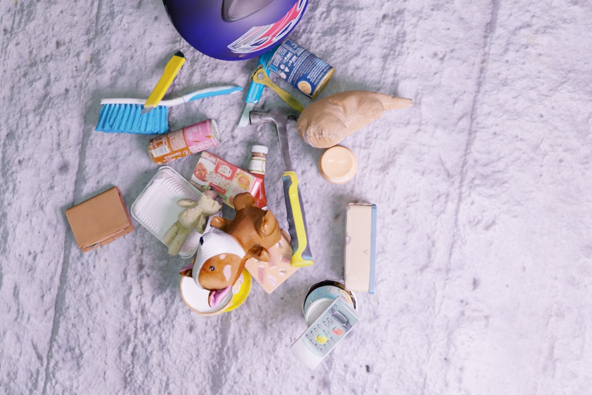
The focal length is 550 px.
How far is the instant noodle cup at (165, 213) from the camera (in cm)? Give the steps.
Edges: (133, 201), (196, 249)
True span ≈ 16.4 cm
Span in the image = √((196 − 133)² + (249 − 201)²) = 79 px
Distance = focal length × true span / span in the image = 550 × 16.4 / 79 = 114.2 cm
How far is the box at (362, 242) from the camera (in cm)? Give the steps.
Edges: (361, 203), (359, 292)
True span ≈ 17.0 cm
Span in the image = √((361 − 359)² + (292 − 203)²) = 89 px
Distance = focal length × true span / span in the image = 550 × 17.0 / 89 = 105.1 cm
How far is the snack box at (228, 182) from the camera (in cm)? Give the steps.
Edges: (190, 179), (263, 179)
True span ≈ 14.7 cm
Span in the image = 263 − 190 = 73 px
Distance = focal length × true span / span in the image = 550 × 14.7 / 73 = 110.8 cm
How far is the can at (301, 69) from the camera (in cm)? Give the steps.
Edges: (275, 51), (325, 85)
True span ≈ 12.0 cm
Span in the image = √((325 − 275)² + (85 − 51)²) = 60 px
Distance = focal length × true span / span in the image = 550 × 12.0 / 60 = 110.0 cm
